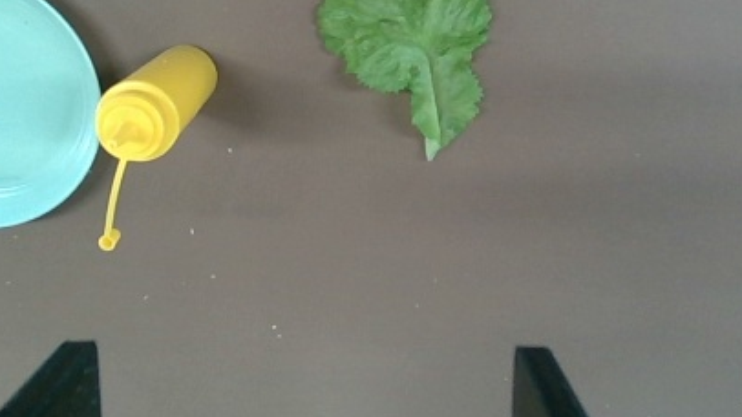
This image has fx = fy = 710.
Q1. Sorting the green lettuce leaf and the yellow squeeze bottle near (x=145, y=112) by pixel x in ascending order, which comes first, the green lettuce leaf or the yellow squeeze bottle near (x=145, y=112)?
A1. the yellow squeeze bottle

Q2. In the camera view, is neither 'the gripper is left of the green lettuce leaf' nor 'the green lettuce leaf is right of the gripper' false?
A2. yes

